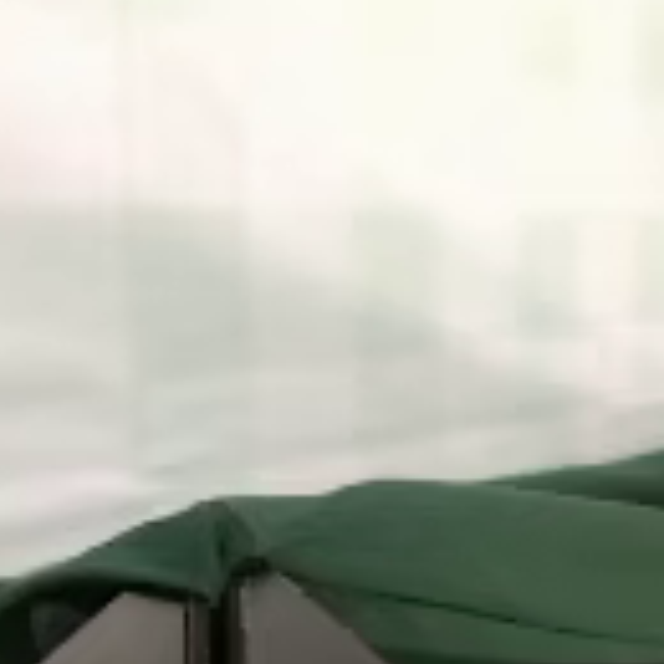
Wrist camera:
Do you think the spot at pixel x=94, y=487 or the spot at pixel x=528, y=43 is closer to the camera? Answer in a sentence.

The spot at pixel x=94, y=487 is closer.

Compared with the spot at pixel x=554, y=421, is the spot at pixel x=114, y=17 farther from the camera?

No.

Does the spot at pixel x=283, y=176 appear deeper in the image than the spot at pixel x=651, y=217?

No.

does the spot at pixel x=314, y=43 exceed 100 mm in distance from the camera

Yes.

